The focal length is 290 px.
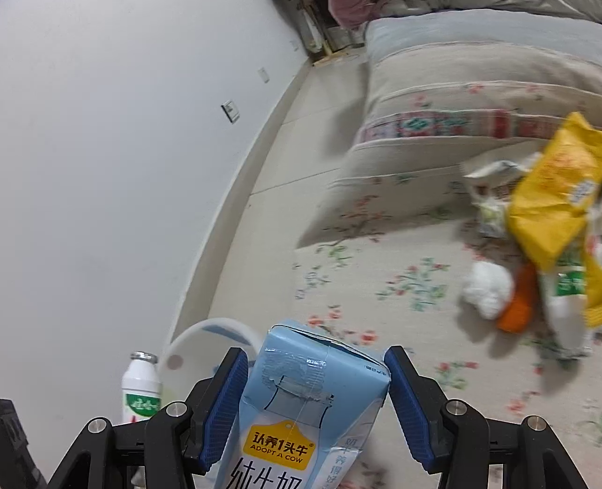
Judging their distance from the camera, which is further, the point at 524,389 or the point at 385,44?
the point at 385,44

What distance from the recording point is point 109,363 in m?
0.457

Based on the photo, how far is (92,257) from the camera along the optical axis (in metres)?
0.481

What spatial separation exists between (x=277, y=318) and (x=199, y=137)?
0.628 meters

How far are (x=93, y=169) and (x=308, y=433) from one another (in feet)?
2.197

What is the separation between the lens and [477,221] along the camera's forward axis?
8.43 inches

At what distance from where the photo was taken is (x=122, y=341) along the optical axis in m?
0.503

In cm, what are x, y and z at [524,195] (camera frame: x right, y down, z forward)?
(15.5, -4.0, 15.5)

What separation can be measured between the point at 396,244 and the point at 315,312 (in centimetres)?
8.9

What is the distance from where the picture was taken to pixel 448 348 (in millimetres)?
166

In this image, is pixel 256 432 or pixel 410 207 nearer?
pixel 256 432

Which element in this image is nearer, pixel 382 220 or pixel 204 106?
pixel 382 220

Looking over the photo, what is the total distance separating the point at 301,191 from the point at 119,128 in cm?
59.0

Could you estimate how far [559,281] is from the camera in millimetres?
130

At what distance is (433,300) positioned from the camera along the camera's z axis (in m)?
0.192

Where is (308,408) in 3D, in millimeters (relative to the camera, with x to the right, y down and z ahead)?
(2, 59, 93)

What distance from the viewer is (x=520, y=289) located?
0.150 m

